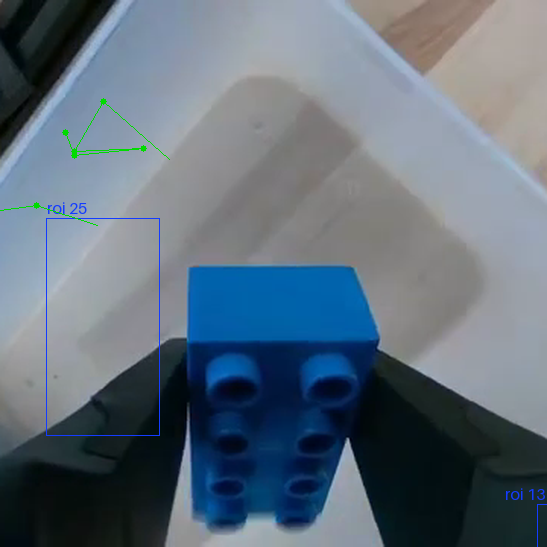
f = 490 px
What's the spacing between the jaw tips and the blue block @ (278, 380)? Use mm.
22 millimetres.
